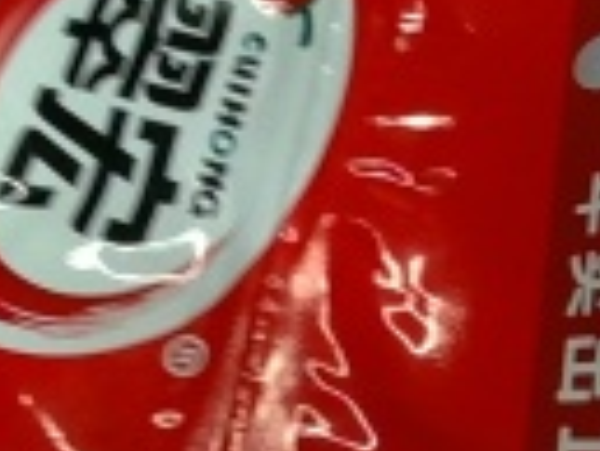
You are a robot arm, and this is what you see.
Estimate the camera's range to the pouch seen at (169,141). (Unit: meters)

Roughly 0.137m.

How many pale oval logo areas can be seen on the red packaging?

There is one pale oval logo area.

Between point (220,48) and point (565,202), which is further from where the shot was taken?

Point (220,48).

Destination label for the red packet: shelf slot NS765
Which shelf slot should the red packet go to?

The red packet should go to shelf slot NS765.

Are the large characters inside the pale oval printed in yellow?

No, the large characters inside the pale oval are black.

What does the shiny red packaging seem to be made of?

It seems to be made of glossy plastic film.

